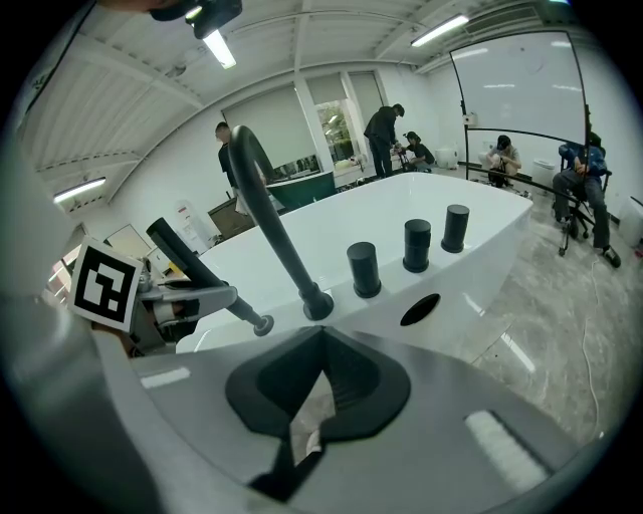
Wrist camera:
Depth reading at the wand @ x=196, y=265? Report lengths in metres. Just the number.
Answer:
0.16
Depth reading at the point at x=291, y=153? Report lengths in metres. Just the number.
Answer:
2.72
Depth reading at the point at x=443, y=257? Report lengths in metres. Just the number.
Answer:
0.25
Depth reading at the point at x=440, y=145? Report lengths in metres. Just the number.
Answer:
2.82
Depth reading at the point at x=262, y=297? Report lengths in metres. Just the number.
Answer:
0.90
